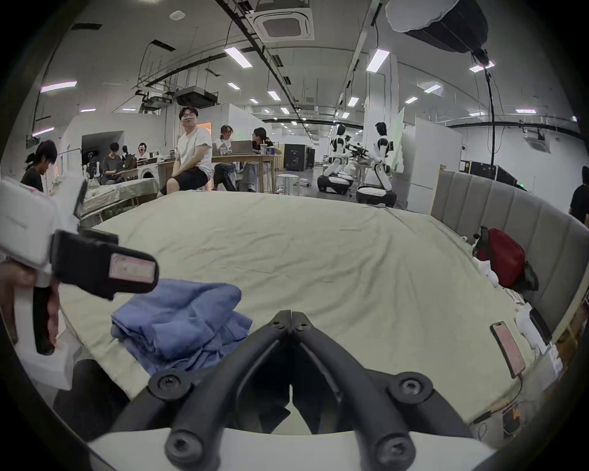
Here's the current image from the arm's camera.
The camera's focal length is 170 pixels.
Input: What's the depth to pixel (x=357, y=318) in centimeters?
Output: It's 28 cm away.
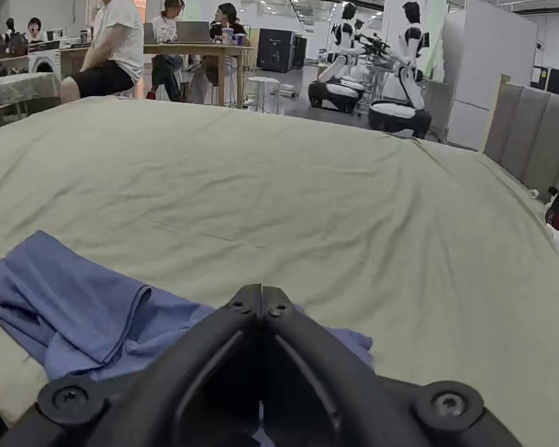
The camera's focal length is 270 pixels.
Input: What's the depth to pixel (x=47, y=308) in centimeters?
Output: It's 22 cm away.
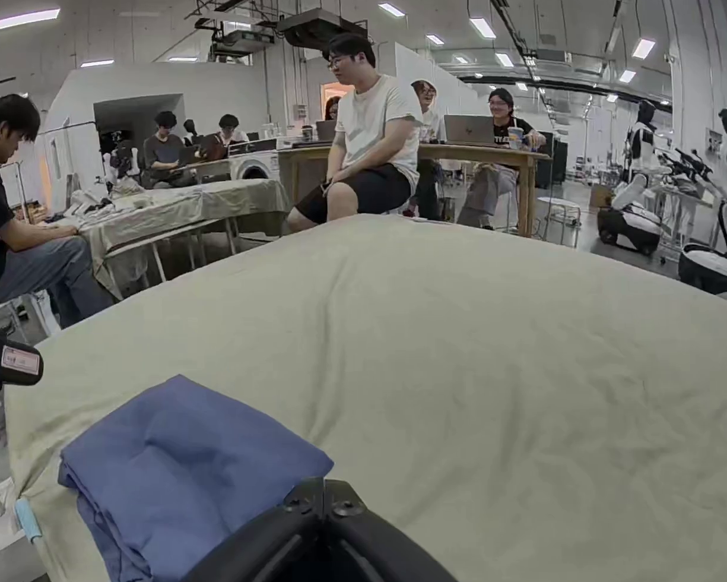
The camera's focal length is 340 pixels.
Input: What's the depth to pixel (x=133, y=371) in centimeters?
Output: It's 36 cm away.
